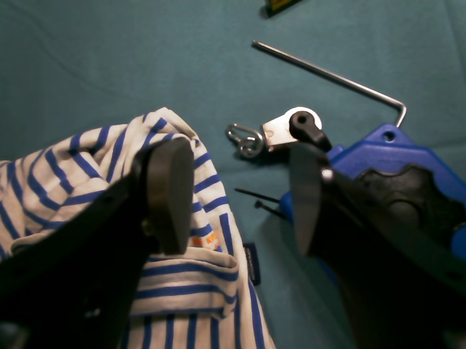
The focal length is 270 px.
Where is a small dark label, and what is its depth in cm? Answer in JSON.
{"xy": [248, 246], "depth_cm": 20.5}
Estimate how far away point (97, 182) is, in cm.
18.2
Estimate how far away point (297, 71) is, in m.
0.23
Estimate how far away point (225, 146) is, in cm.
22.1
